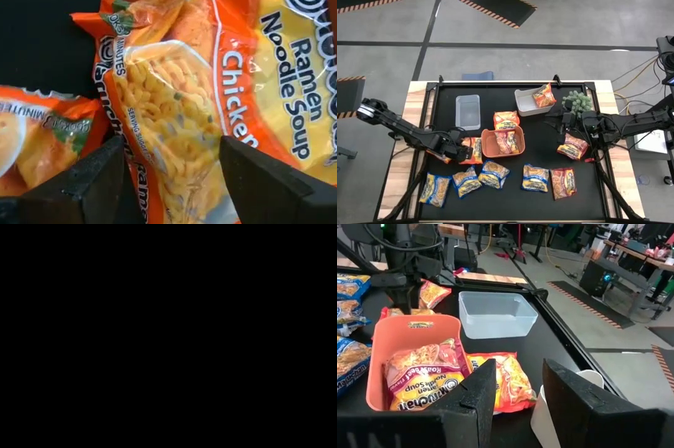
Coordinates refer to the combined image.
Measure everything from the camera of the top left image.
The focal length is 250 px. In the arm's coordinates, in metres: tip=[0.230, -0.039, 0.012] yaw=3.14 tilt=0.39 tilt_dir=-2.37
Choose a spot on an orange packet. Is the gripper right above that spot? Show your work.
Orange packet: pixel (224, 109)
Going straight down, the gripper lands at: (173, 146)
Error right in the image ≈ 0.019 m
Error up in the image ≈ 0.017 m
Image right, in the arm's axes = (cos(yaw), sin(yaw)) = (cos(3.14), sin(3.14)) = (-1.000, 0.002)
Image up, in the arm's axes = (-sin(yaw), cos(yaw)) = (-0.002, -1.000)
Move = error right · image right + error up · image up = 0.019 · (-1.000, 0.002) + 0.017 · (-0.002, -1.000) = (-0.019, -0.017) m
New position = tip + move = (0.230, -0.039) + (-0.019, -0.017) = (0.211, -0.056) m
Distance to move = √((-0.019)² + (-0.017)²) = 0.025 m
Lined up (within 0.02 m)? 0.025 ≥ 0.02, so no
